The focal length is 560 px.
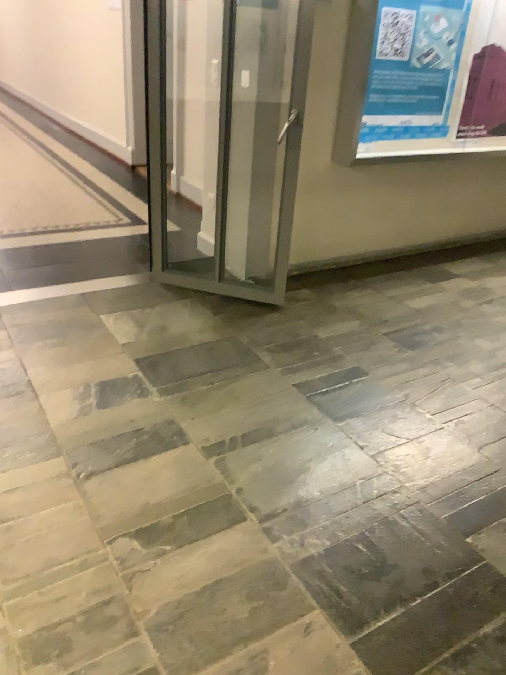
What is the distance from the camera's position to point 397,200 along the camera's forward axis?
4.06 meters

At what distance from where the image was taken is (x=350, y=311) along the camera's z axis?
3.36 meters

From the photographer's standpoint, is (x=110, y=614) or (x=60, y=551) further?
(x=60, y=551)

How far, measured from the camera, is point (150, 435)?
2.20 metres

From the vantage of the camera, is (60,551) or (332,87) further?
(332,87)

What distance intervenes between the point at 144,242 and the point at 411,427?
2210 mm

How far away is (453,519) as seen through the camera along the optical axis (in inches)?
75.6

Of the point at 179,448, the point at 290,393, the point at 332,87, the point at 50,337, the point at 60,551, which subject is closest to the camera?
the point at 60,551

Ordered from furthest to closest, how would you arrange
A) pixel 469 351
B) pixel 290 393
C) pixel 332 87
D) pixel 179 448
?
pixel 332 87 > pixel 469 351 > pixel 290 393 > pixel 179 448

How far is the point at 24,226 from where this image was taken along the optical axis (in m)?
4.16

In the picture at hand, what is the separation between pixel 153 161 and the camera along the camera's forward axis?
11.3 ft

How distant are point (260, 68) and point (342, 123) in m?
0.62

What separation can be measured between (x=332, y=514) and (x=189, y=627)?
24.4 inches

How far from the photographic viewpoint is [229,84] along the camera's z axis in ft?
9.48

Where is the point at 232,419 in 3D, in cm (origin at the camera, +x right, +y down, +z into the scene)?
(-8, 37, 232)

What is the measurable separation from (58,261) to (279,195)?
4.91 ft

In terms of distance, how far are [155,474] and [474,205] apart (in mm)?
3630

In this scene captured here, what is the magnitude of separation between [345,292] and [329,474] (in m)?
1.75

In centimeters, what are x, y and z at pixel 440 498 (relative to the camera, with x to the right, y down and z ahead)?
(67, 60, 200)

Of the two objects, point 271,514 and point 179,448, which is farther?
point 179,448

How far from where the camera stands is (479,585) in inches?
66.7

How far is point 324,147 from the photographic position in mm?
3455

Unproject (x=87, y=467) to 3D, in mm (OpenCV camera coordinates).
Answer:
(-594, 491, 2020)
